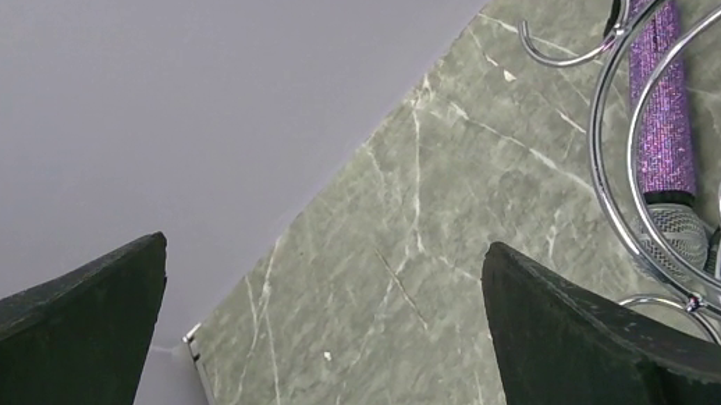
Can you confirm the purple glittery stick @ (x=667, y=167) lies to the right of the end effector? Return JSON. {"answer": true}
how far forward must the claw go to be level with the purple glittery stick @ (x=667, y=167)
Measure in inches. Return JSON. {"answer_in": 7}
